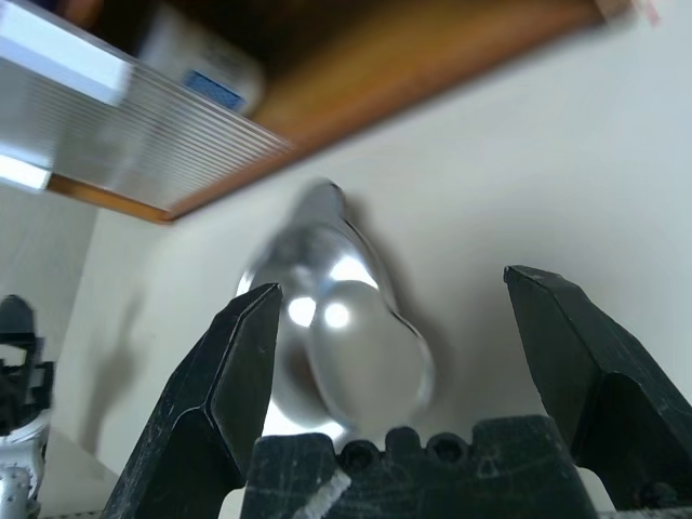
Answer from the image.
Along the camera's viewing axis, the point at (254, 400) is 83 mm out.
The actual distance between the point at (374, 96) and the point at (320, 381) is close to 154 mm.
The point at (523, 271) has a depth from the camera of 102 mm.
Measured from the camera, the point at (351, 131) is 257 mm away.
